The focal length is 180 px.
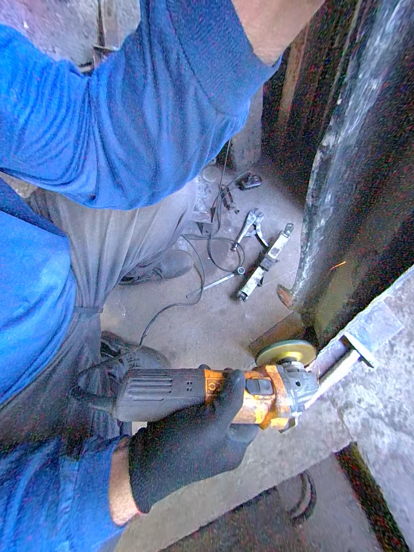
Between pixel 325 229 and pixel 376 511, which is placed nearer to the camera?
pixel 325 229

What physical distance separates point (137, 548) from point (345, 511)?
2.362 ft

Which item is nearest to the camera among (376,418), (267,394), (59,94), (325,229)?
(325,229)

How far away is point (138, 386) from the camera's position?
0.714 feet

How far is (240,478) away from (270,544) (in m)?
0.187

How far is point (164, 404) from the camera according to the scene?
0.210 metres

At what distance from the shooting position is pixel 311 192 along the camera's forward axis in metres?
0.121

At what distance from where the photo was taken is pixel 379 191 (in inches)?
4.81

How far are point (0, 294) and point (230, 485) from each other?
2.847 feet

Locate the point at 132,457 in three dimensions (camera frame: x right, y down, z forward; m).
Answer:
(-0.078, 0.191, 0.194)

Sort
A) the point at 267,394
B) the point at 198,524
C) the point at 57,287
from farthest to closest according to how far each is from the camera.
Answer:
the point at 198,524, the point at 57,287, the point at 267,394

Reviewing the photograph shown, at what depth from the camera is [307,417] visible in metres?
0.657

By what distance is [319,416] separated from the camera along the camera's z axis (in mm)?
653

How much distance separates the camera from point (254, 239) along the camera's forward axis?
2.550 feet

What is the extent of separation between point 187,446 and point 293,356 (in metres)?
0.189

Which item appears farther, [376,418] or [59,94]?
[376,418]

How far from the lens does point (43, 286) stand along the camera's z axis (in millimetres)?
265

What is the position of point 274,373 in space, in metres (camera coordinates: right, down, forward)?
(0.091, 0.130, 0.248)

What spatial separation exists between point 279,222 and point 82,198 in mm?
752

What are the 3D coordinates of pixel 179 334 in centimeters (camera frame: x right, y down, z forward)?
(-10.6, 22.6, 71.0)

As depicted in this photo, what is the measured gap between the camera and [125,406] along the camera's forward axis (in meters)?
0.207

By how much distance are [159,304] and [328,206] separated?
0.683 m

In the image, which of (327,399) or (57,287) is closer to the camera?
(57,287)
